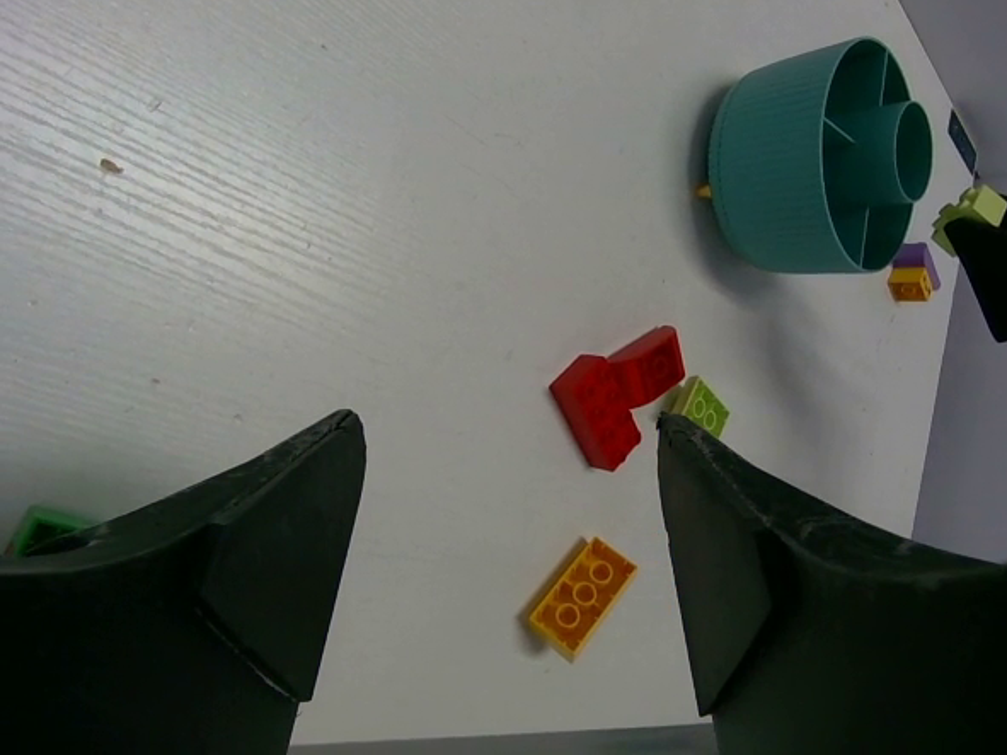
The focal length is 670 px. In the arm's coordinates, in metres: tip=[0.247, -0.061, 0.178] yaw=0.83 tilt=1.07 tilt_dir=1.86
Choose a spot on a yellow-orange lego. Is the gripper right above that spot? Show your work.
Yellow-orange lego: pixel (592, 583)
Going straight down, the gripper lands at: (239, 383)
Gap right in the picture ≈ 0.190 m
Gap up in the picture ≈ -0.125 m
Picture right, in the arm's axes = (cos(yaw), sin(yaw)) = (cos(0.83), sin(0.83)) = (0.675, 0.738)
Picture up, in the arm's axes = (-sin(yaw), cos(yaw)) = (-0.738, 0.675)
Move = gap right · picture right + gap up · picture up = 0.190 · (0.675, 0.738) + (-0.125) · (-0.738, 0.675) = (0.221, 0.056) m
New position = tip + move = (0.247, -0.061) + (0.221, 0.056) = (0.468, -0.005) m
Length of the move = √(0.221² + 0.056²) = 0.228 m
Lined up (within 0.02 m)? 0.228 ≥ 0.02, so no
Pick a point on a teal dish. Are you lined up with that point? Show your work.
Teal dish: pixel (820, 150)
Going straight down, the gripper lands at: (239, 383)
Gap right in the picture ≈ 0.287 m
Gap up in the picture ≈ 0.127 m
Picture right, in the arm's axes = (cos(yaw), sin(yaw)) = (cos(0.83), sin(0.83)) = (0.675, 0.738)
Picture up, in the arm's axes = (-sin(yaw), cos(yaw)) = (-0.738, 0.675)
Move = gap right · picture right + gap up · picture up = 0.287 · (0.675, 0.738) + 0.127 · (-0.738, 0.675) = (0.100, 0.298) m
New position = tip + move = (0.247, -0.061) + (0.100, 0.298) = (0.347, 0.237) m
Length of the move = √(0.100² + 0.298²) = 0.314 m
Lined up (within 0.02 m)? 0.314 ≥ 0.02, so no
